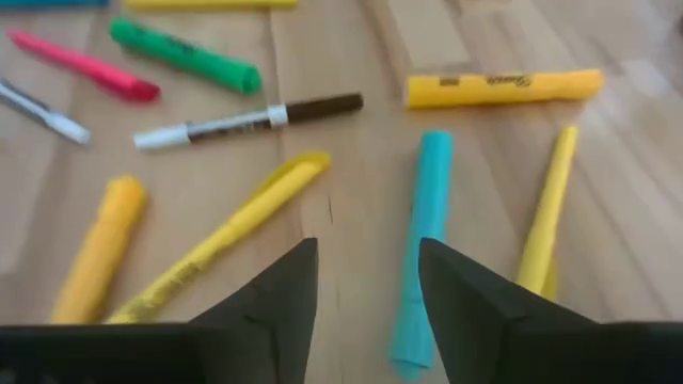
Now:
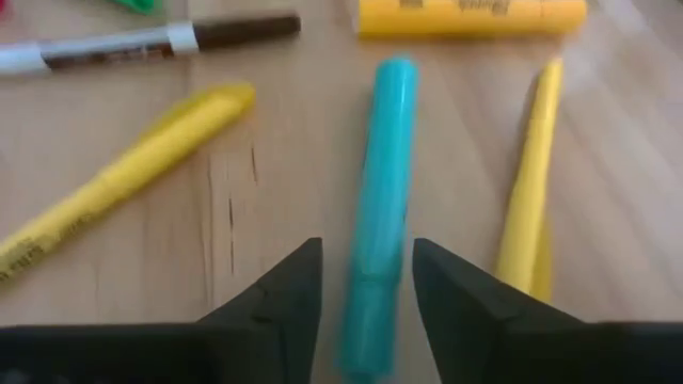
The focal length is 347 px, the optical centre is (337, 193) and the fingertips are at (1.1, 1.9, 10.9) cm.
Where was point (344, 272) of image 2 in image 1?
[396, 295]
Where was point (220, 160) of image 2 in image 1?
[306, 207]
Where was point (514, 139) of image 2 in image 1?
[533, 189]
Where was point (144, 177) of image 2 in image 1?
[257, 220]
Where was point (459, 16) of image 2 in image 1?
[490, 90]
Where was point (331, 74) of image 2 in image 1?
[386, 138]
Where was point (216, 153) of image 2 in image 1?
[303, 202]
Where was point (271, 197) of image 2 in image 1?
[343, 236]
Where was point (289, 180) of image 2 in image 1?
[356, 223]
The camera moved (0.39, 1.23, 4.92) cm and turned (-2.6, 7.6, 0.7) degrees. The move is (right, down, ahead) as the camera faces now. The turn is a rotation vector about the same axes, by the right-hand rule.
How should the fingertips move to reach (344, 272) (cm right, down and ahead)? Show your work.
In image 1: (396, 295)
Lens distortion: small
Corrected for the turn = (396, 295) rotated by (2.6, -7.6, -0.7) degrees = (350, 276)
Disparity in x = 350 − 344 = 6 px, too small to triangulate
Depth ≈ 11.7 cm
Right of the camera = (x − centre x) × depth ÷ focal length = (344 − 337) × 11.7 ÷ 347 = 0.2 cm
Down from the camera = (y − centre y) × depth ÷ focal length = (272 − 193) × 11.7 ÷ 347 = 2.7 cm
From the fingertips = (right, down, depth) − fingertips = (0.2, 2.7, 11.7) − (1.1, 1.9, 10.9) = (-0.9, 0.8, 0.8) cm
Between the fingers? maybe
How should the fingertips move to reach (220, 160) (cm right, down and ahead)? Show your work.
In image 1: (306, 207)
Lens distortion: small
Corrected for the turn = (306, 207) rotated by (2.6, -7.6, -0.7) degrees = (259, 192)
Disparity in x = 259 − 220 = 39 px
Pixels from centre = 259 − 337 = -78 px
Depth = (focal length × move right − pixels from centre × move ahead) ÷ disparity = (347 × 0.39 − (-78) × 4.92) ÷ 39 = (135.33 − (-383.76)) ÷ 39 = 519.09 ÷ 39 = 13.3 cm
Right of the camera = (x − centre x) × depth ÷ focal length = (220 − 337) × 13.3 ÷ 347 = -4.5 cm
Down from the camera = (y − centre y) × depth ÷ focal length = (160 − 193) × 13.3 ÷ 347 = -1.3 cm
From the fingertips = (right, down, depth) − fingertips = (-4.5, -1.3, 13.3) − (1.1, 1.9, 10.9) = (-5.6, -3.2, 2.4) cm
Between the fingers? no
